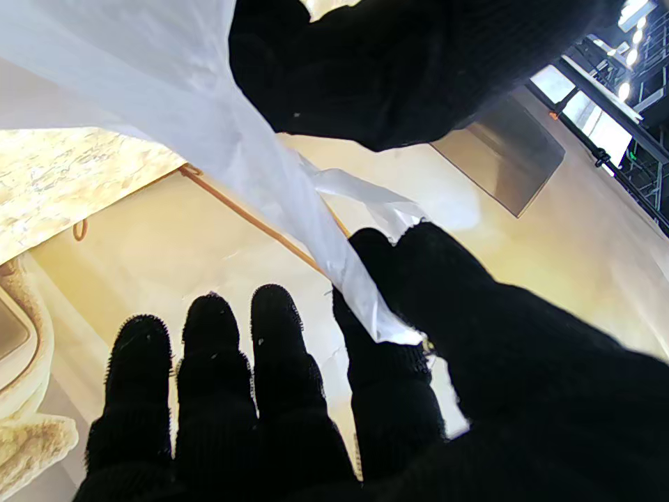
### Need the farther of the surface at x=520, y=134 and the surface at x=311, y=295 from the camera.
the surface at x=520, y=134

### Which is at less depth: the surface at x=54, y=335 or the surface at x=613, y=204?
the surface at x=54, y=335

### Based on this photo, what's the distance between the surface at x=394, y=127 and the surface at x=555, y=107 (inches)?
36.9 inches

